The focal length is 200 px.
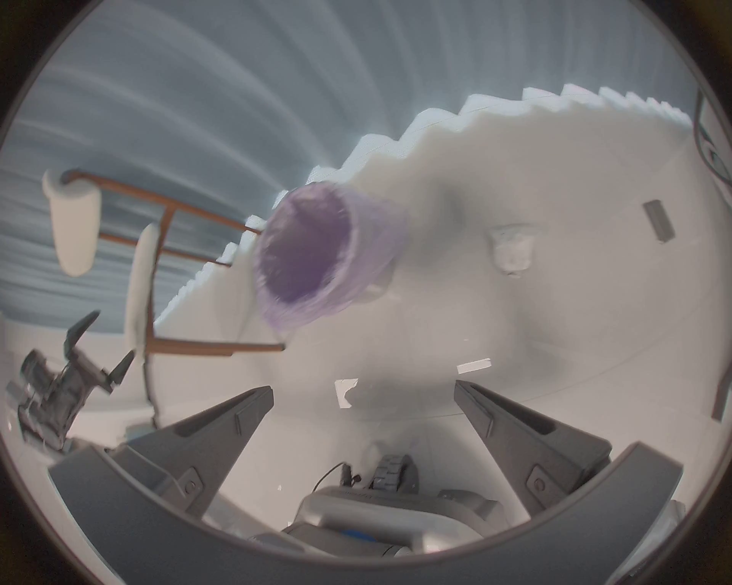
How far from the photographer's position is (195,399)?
3.186 ft

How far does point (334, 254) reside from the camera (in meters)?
0.39

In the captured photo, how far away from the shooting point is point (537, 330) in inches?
12.77

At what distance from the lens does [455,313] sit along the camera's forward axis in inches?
16.05

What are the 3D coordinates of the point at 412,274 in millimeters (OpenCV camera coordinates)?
(114, -42, 463)

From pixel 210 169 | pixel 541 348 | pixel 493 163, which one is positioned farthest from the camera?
pixel 210 169

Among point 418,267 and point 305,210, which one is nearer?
point 305,210

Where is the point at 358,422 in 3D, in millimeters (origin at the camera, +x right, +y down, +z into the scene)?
(-17, 349, 468)

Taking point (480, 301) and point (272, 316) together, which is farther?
point (480, 301)

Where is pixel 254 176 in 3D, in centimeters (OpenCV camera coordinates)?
(-39.6, -41.2, 58.5)

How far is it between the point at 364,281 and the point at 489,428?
257 mm

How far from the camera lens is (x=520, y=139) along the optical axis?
36.5cm

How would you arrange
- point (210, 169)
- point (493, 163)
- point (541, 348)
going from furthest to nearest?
point (210, 169) > point (493, 163) > point (541, 348)

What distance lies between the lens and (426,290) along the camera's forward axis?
442 millimetres

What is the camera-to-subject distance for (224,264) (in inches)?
32.09

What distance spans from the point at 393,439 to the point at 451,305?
1.188 ft

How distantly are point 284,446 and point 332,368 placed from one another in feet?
1.34

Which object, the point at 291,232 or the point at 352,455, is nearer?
the point at 291,232

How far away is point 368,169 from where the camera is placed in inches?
22.21

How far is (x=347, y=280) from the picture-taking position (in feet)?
0.91

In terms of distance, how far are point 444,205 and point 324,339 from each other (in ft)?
1.58

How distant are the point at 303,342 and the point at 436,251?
17.99 inches

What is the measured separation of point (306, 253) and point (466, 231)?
0.36 m
